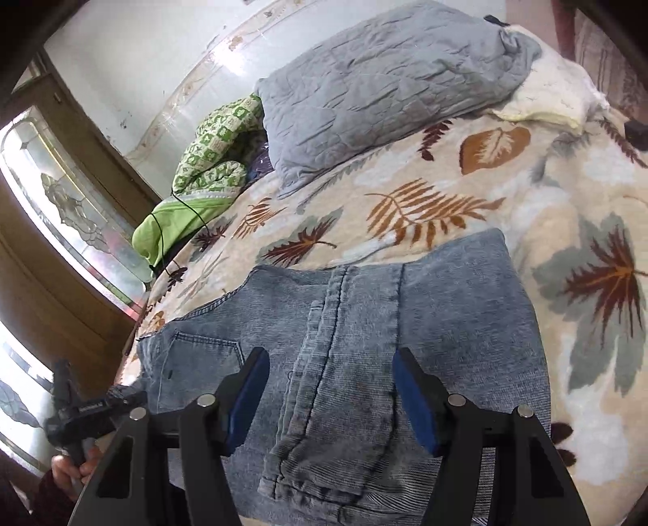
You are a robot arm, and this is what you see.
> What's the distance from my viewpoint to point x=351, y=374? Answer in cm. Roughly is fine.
15 centimeters.
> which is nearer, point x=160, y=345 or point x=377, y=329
Point x=377, y=329.
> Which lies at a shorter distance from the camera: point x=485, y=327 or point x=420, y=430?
Point x=420, y=430.
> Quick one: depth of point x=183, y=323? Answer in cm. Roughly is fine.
28 centimeters.
